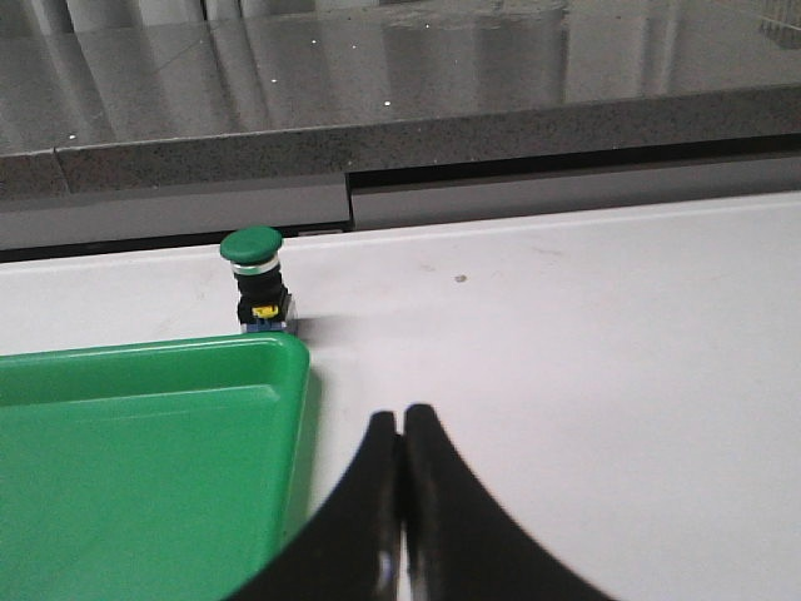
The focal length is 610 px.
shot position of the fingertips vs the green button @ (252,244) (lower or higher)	lower
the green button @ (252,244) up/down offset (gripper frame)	37 millimetres down
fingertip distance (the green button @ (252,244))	279 millimetres
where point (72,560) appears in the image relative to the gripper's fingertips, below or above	below
